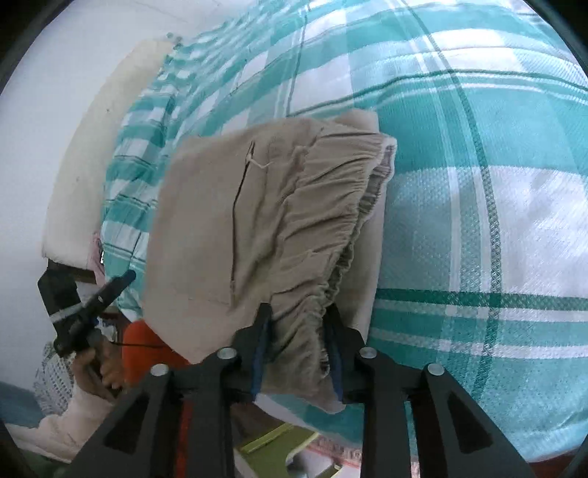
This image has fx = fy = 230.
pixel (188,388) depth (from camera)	6.2 centimetres
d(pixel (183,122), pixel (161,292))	58.6 centimetres
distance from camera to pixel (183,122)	53.4 centimetres
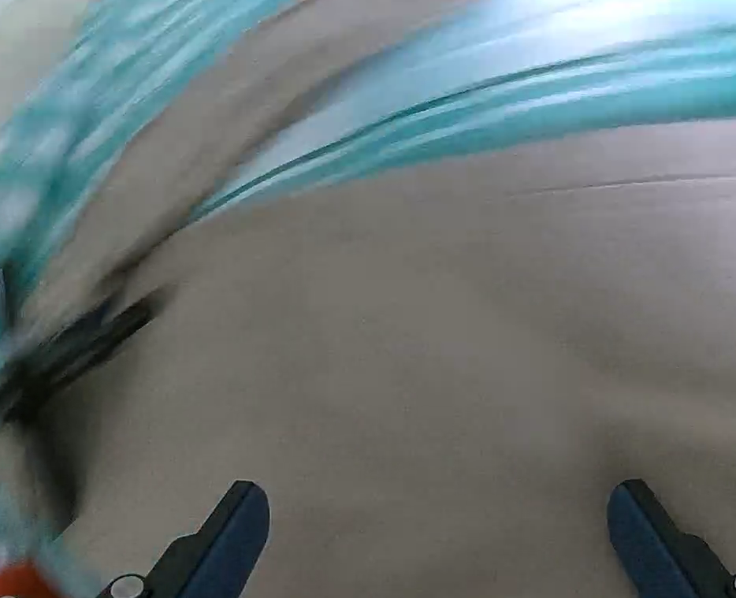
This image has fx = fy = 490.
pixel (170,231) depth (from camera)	35.2 centimetres
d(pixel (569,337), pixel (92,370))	35.0 centimetres
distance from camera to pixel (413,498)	13.9 centimetres
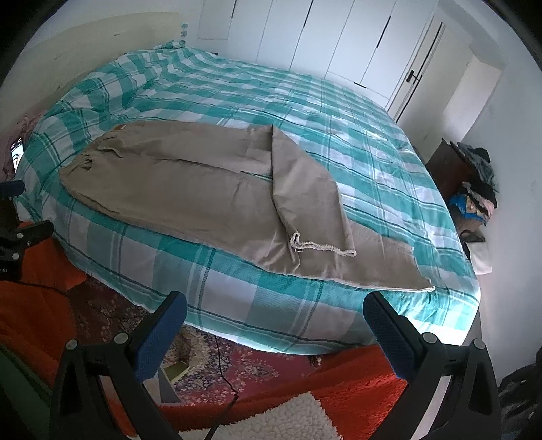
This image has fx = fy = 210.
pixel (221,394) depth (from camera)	53.0 centimetres
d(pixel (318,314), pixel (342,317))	4.3 centimetres
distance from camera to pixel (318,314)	30.9 centimetres
